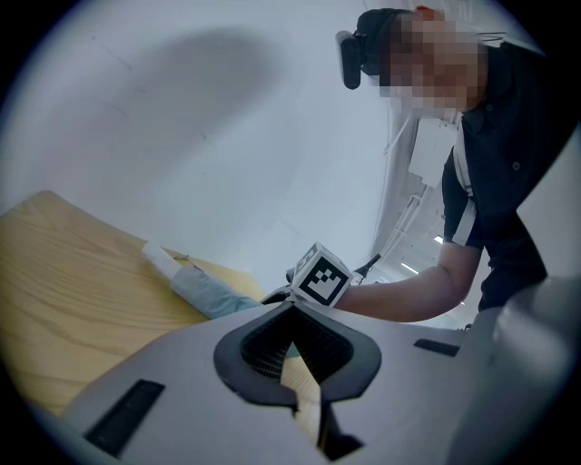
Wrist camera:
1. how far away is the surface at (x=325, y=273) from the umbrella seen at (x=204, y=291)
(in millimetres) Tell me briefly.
~185 mm
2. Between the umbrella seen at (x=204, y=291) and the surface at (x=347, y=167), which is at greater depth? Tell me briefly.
The surface at (x=347, y=167) is the more distant one.
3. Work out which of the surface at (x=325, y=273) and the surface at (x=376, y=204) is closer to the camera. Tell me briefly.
The surface at (x=325, y=273), I think.
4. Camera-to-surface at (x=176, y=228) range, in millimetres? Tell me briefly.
The surface at (x=176, y=228) sits about 258 mm away.
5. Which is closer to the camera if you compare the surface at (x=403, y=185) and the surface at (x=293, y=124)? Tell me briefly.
The surface at (x=293, y=124) is closest.
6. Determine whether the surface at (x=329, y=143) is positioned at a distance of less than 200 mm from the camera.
no
